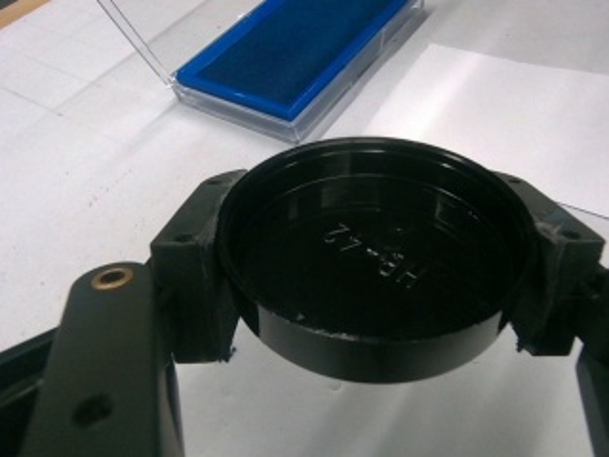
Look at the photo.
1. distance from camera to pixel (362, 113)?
Roughly 20.8 cm.
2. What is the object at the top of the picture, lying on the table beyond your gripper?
It is a flat blue rectangular pad, which looks like an ink pad, in an open clear plastic case.
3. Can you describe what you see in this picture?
A black gripper holds a shallow round black cap with raised lettering inside it, above a white table with a blue pad in a clear case and a sheet of white paper.
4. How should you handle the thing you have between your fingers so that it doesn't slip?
Keep an even, moderate squeeze on opposite sides of its rim and hold it level as you move it.
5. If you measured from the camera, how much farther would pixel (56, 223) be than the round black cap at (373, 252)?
Roughly 12.1 cm.
